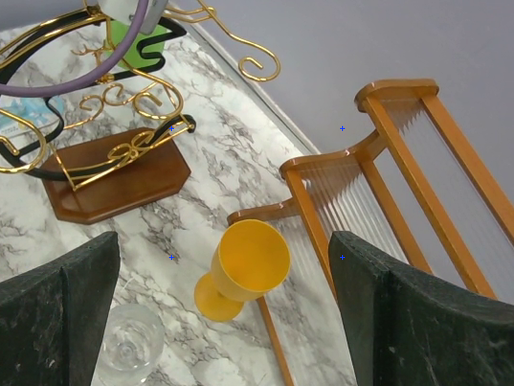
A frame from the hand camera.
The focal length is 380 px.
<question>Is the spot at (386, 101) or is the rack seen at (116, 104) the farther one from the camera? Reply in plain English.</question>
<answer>The rack seen at (116, 104), by depth.</answer>
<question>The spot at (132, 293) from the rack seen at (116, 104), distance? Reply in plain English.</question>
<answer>I'd say 33.3 centimetres.</answer>
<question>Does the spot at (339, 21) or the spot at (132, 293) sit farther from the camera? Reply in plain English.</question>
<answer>The spot at (339, 21) is further away.</answer>
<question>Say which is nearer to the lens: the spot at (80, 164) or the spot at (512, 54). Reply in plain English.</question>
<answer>the spot at (512, 54)</answer>
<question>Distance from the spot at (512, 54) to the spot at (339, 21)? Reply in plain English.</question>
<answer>Roughly 25.2 centimetres.</answer>
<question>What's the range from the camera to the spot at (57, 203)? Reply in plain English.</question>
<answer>Close to 53.0 centimetres.</answer>
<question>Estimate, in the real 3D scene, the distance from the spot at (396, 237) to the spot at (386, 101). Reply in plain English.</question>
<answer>Best guess: 18.7 centimetres.</answer>
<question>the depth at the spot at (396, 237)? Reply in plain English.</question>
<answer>About 50.4 centimetres.</answer>
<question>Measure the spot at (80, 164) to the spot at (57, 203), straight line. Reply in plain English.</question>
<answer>Roughly 6.9 centimetres in a straight line.</answer>
